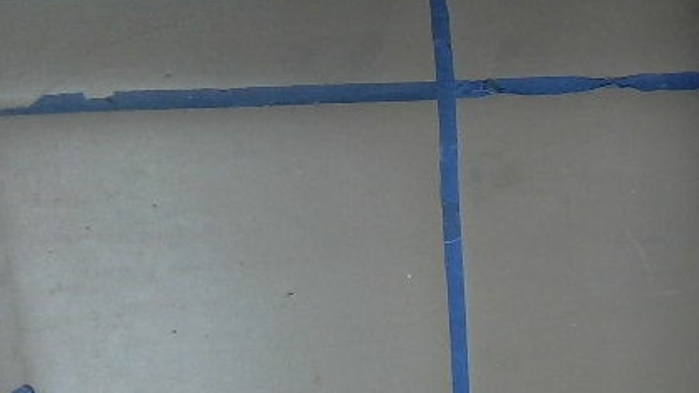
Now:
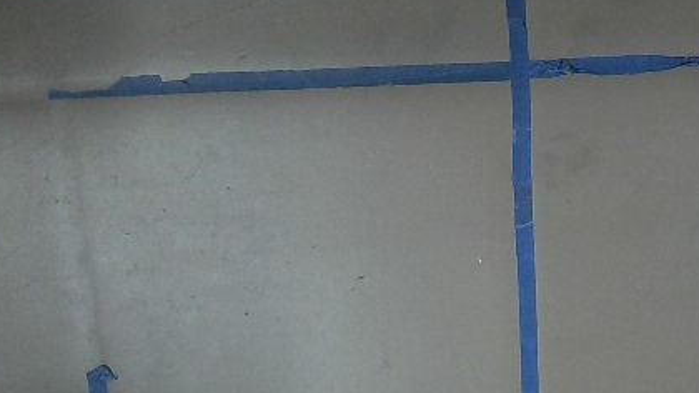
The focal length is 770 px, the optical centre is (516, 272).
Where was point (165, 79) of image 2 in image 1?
[88, 97]
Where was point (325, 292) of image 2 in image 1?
[254, 308]
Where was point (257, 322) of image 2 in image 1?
[185, 339]
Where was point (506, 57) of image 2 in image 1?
[432, 77]
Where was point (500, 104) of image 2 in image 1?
[426, 122]
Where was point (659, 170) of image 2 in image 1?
[583, 187]
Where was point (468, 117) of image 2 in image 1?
[396, 135]
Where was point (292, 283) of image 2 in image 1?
[220, 301]
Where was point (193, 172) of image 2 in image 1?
[119, 190]
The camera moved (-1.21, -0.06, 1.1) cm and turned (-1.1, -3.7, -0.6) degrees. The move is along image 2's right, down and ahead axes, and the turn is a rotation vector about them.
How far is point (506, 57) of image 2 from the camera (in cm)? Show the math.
Match in image 1: (432, 77)
Lens distortion: small
With the camera's turn undone = (432, 77) rotated by (1.1, 3.7, 0.6) degrees = (484, 62)
Shift in x = 484 − 506 = -22 px
Pixels from centre = 484 − 516 = -32 px
Depth = (focal length × move right − pixels from centre × move ahead) ÷ shift = (770 × (-1.21) − (-32) × 1.1) ÷ (-22) = (-931.7 − (-35.2)) ÷ (-22) = -896.5 ÷ (-22) = 40.8 cm
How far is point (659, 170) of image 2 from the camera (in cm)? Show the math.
Match in image 1: (583, 187)
Lens distortion: small
With the camera's turn undone = (583, 187) rotated by (1.1, 3.7, 0.6) degrees = (635, 172)
Shift in x = 635 − 659 = -24 px
Pixels from centre = 635 − 516 = 119 px
Depth = (focal length × move right − pixels from centre × move ahead) ÷ shift = (770 × (-1.21) − 119 × 1.1) ÷ (-24) = (-931.7 − 130.9) ÷ (-24) = -1062.6 ÷ (-24) = 44.3 cm
